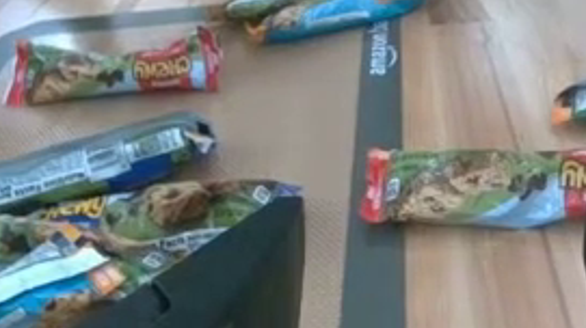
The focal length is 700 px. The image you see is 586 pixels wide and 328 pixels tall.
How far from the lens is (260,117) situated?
39.4 cm

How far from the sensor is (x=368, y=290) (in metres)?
0.28

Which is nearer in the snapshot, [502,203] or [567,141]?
[502,203]

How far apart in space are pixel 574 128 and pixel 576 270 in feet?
0.32

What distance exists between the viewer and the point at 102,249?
0.30 m

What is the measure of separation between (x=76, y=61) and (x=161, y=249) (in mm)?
186

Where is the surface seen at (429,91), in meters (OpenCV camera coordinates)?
(0.077, -0.041, 0.388)

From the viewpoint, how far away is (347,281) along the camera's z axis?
0.29m

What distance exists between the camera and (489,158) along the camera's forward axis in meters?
0.30

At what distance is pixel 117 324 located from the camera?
69 millimetres

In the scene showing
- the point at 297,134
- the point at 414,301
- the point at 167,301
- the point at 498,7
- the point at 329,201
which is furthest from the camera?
the point at 498,7

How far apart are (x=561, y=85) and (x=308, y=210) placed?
0.16 m

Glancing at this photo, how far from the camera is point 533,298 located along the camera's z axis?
262mm

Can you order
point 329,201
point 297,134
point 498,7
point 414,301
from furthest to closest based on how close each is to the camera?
point 498,7 > point 297,134 > point 329,201 > point 414,301

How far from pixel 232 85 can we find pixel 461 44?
143 millimetres

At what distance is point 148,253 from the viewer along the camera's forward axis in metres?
0.29

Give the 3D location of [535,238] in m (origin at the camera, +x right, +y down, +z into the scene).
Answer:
(0.101, 0.031, 0.286)

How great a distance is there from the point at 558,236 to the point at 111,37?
1.149 ft

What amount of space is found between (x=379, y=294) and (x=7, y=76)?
0.33 m

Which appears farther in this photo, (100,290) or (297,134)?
(297,134)

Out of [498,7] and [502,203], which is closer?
[502,203]

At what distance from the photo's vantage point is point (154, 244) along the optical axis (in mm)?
299

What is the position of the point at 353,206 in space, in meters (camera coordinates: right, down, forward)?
(0.028, 0.019, 0.322)
